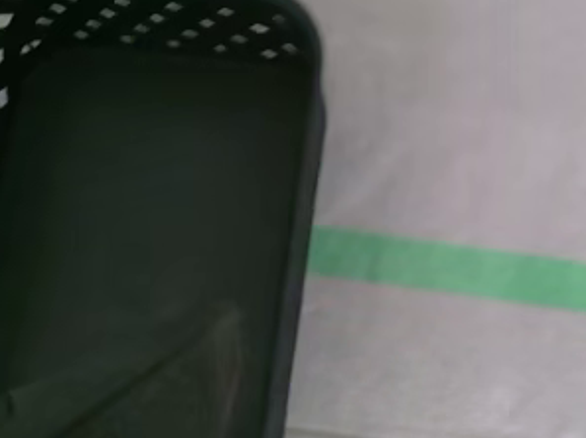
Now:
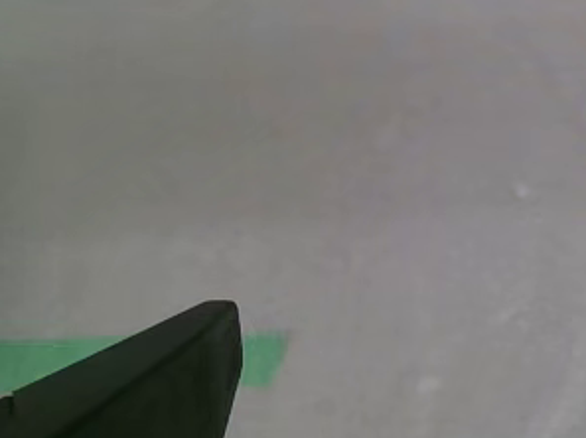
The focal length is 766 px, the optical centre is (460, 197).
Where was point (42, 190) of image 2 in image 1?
[453, 103]
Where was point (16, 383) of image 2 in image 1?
[423, 281]
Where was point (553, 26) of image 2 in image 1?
out of view
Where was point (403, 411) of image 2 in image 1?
out of view
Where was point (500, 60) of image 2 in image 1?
out of view
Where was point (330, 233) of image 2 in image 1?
out of view
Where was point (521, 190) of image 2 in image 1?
out of view
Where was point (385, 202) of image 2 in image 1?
out of view
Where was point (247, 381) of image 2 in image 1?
out of view
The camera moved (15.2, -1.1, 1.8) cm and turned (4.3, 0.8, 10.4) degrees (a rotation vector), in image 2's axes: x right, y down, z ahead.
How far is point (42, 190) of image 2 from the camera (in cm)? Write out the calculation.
In image 1: (453, 103)
Lens distortion: small
Without the rotation = (453, 103) rotated by (-4.3, -0.8, -10.4) degrees = (431, 164)
Shift in x = 431 - 42 = 389 px
Pixels from centre = 431 - 460 = -29 px
Depth = (focal length × move right - pixels from centre × move ahead) / shift = (766 × 15.2 - (-29) × 1.8) / 389 = (11643.2 - (-52.2)) / 389 = 11695.4 / 389 = 30.1 cm
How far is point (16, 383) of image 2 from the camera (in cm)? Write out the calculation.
In image 1: (423, 281)
Lens distortion: too large to triangulate
Depth by eye ≈ 27.7 cm
